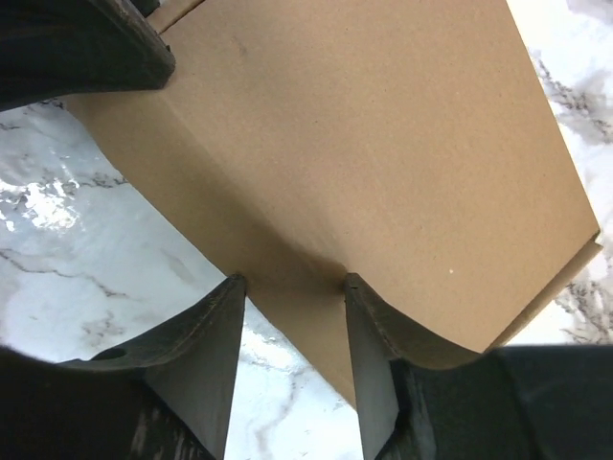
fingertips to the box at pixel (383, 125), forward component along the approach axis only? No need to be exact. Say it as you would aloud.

Forty-six millimetres

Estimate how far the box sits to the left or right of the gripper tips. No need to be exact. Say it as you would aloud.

Thirty-six millimetres right

